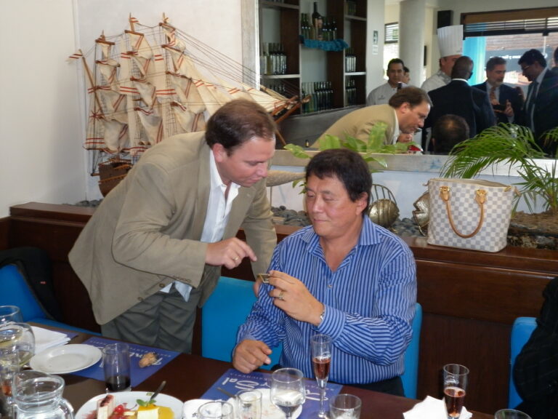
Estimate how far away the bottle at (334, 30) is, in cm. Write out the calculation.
Edges: (333, 18), (335, 39)
Real size ≈ 24.6 cm
Apparent size = √((335 - 333)² + (39 - 18)²) = 21 px
Focal length ≈ 630 px
Distance = focal length × real size / apparent size = 630 × 24.6 / 21 = 738.0 cm
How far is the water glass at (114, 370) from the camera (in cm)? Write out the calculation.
Edges: (116, 342), (117, 392)
Real size ≈ 14.2 cm
Apparent size = √((117 - 116)² + (392 - 342)²) = 50 px
Distance = focal length × real size / apparent size = 630 × 14.2 / 50 = 178.9 cm
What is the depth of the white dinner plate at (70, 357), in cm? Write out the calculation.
Edges: (29, 366), (102, 352)
Real size ≈ 23.4 cm
Apparent size = √((102 - 29)² + (366 - 352)²) = 74 px
Distance = focal length × real size / apparent size = 630 × 23.4 / 74 = 199.2 cm
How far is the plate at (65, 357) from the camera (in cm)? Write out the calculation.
Edges: (29, 365), (102, 352)
Real size ≈ 23.4 cm
Apparent size = √((102 - 29)² + (365 - 352)²) = 74 px
Distance = focal length × real size / apparent size = 630 × 23.4 / 74 = 199.2 cm
